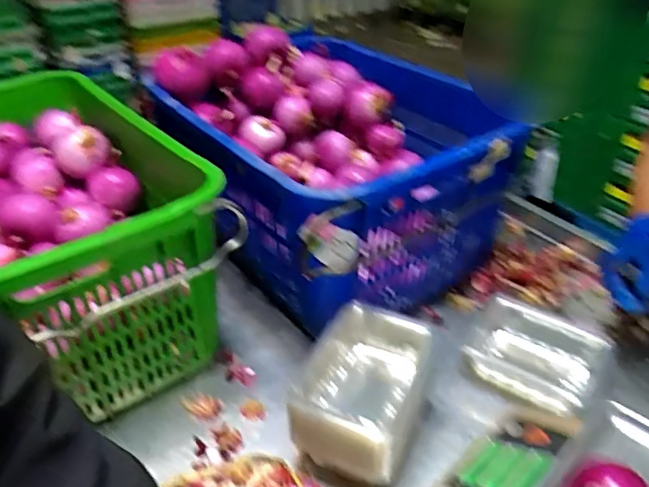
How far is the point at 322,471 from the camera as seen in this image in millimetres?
654

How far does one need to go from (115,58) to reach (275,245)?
85.16 inches

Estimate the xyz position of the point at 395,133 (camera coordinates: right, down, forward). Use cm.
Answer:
(12.7, -19.7, 97.1)

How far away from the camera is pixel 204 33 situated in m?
2.74

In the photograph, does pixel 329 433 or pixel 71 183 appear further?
pixel 71 183

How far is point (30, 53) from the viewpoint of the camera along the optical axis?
243.8cm

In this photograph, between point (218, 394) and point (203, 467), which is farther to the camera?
point (218, 394)

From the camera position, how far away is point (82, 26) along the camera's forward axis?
8.236ft

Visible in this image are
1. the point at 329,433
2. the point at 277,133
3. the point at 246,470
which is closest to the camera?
the point at 329,433

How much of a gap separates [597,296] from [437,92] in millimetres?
413

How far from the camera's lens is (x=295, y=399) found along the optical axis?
1.880 feet

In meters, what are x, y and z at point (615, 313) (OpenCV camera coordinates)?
(0.443, 0.106, 0.830)

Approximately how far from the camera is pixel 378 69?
95.2cm

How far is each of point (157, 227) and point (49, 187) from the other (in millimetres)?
343

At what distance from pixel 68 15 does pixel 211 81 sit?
1.99m

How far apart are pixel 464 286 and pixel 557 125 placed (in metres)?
1.22

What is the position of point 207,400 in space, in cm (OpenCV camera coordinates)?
(-15.5, 20.8, 72.2)

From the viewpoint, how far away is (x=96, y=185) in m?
0.82

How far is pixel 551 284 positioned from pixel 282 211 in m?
0.48

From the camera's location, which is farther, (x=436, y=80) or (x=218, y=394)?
(x=436, y=80)

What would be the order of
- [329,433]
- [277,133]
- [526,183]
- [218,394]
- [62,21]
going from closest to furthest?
[329,433], [218,394], [526,183], [277,133], [62,21]

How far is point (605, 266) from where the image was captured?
2.986 ft

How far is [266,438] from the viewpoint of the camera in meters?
0.69
